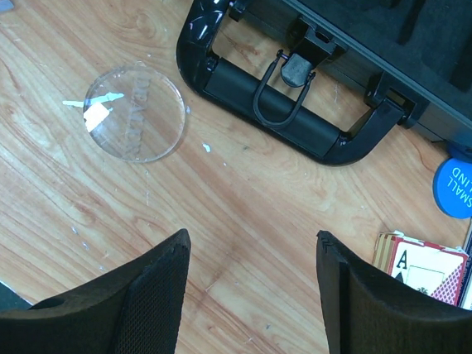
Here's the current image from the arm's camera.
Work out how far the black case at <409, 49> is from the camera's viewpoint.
About 21.1 centimeters.
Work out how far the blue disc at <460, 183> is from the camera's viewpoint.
About 28.0 centimeters.
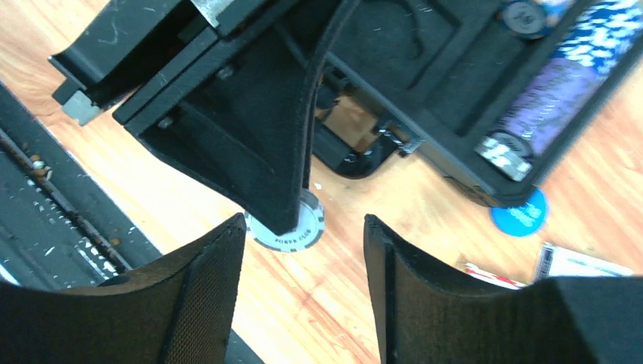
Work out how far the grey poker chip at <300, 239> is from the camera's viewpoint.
About 16.5 centimeters.
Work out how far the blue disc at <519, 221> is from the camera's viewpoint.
About 28.5 centimeters.
